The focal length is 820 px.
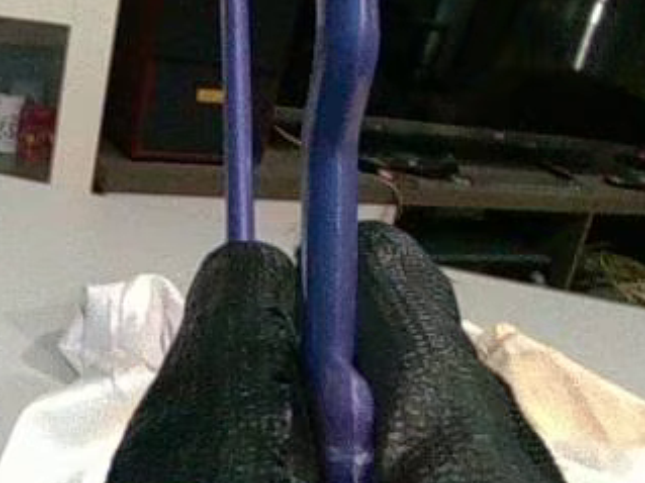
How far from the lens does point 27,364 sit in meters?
0.438

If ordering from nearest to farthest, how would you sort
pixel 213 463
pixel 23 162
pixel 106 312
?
pixel 213 463
pixel 106 312
pixel 23 162

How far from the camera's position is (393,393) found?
0.228ft

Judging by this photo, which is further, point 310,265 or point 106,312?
point 106,312

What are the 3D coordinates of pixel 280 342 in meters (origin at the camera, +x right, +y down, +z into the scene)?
(-0.004, 0.009, 0.072)

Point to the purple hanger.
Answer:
(340, 9)

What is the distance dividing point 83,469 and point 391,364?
0.293 meters

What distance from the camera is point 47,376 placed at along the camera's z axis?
431 millimetres

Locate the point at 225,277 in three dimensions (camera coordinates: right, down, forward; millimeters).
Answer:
(-10, 4, 80)

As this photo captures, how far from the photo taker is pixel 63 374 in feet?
1.432

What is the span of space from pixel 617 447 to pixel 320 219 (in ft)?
1.269

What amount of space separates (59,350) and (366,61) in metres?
0.423

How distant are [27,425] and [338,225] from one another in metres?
0.301

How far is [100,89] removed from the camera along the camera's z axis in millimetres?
1131

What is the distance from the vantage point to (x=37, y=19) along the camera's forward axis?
1.047 meters

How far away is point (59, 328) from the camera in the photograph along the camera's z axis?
0.485 metres

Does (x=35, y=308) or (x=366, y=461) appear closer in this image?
(x=366, y=461)

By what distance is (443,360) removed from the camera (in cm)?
7.2
